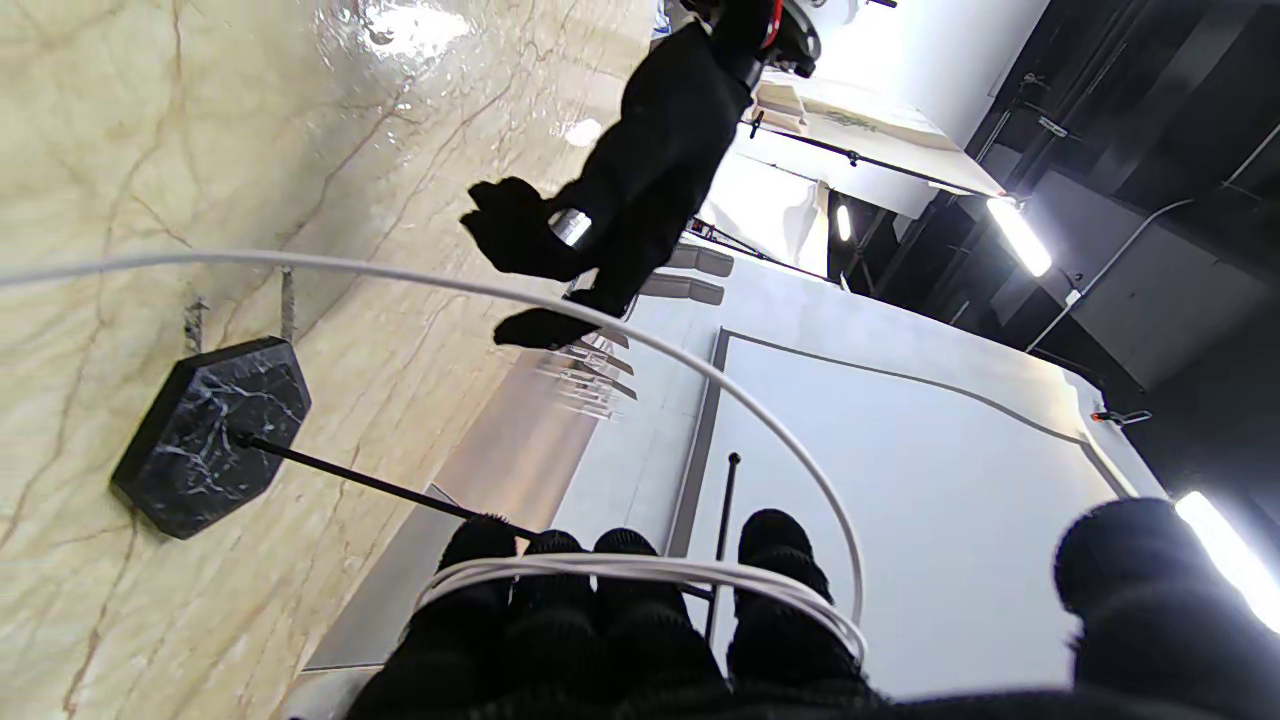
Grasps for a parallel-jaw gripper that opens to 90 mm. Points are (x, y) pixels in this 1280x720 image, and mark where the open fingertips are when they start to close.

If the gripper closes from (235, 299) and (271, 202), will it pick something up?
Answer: Yes

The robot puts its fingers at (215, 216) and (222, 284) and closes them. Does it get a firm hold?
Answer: Yes

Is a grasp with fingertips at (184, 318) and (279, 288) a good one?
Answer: No

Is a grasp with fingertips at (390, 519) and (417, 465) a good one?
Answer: Yes

